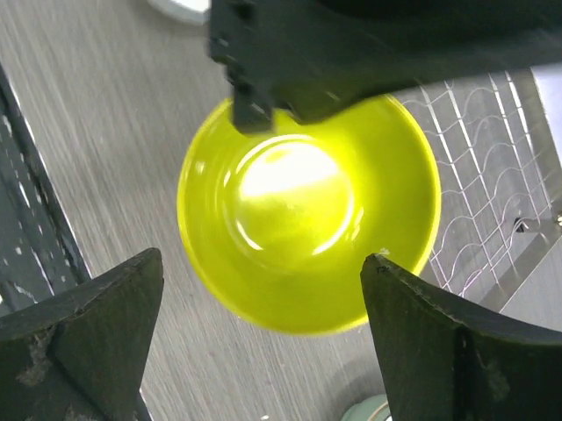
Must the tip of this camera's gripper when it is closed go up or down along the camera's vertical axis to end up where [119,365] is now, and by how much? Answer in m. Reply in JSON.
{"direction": "down", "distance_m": 0.024}

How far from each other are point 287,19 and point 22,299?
0.295 meters

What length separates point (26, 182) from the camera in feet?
0.919

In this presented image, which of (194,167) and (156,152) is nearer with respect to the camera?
(194,167)

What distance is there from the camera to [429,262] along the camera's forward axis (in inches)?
17.26

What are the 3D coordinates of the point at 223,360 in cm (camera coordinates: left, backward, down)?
(5.5, -35.9, 14.4)

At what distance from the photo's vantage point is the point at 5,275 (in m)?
0.272

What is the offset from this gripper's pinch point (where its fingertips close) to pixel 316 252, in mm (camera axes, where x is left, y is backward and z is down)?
(-27, -54, 2)

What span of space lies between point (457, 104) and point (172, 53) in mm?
330

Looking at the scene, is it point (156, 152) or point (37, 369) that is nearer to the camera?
point (37, 369)

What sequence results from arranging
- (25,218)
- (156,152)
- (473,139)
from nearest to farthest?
(25,218) < (156,152) < (473,139)

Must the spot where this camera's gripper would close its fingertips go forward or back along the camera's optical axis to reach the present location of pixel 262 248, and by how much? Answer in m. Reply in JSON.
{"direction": "forward", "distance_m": 0.049}

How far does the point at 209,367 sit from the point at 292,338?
93 mm

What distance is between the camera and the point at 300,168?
0.200m

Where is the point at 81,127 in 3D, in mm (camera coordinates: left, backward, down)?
(161, -300, -67)

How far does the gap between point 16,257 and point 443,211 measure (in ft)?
1.390

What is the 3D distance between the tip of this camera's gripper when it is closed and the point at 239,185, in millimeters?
56

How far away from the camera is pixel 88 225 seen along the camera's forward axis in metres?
0.302

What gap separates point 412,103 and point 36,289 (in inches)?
15.87

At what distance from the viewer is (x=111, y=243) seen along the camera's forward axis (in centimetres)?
31.0

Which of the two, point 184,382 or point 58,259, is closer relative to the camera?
point 58,259

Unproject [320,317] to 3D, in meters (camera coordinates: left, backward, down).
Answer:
(-0.018, -0.175, 0.049)

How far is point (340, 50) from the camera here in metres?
0.082

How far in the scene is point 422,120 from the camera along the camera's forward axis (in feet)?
1.417

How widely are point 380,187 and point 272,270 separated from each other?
0.069 metres

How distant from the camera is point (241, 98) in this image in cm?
9.4

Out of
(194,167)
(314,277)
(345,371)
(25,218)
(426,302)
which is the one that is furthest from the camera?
(345,371)
